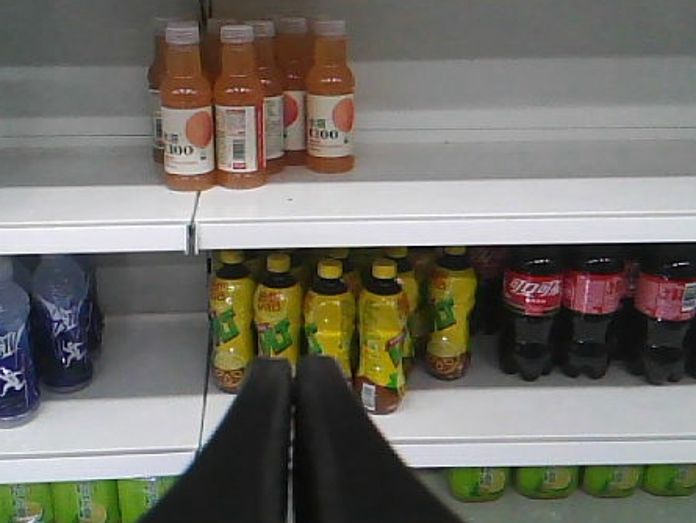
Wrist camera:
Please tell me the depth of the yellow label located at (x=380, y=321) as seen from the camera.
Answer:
About 98.6 centimetres.
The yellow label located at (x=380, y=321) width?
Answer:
About 5.6 centimetres.
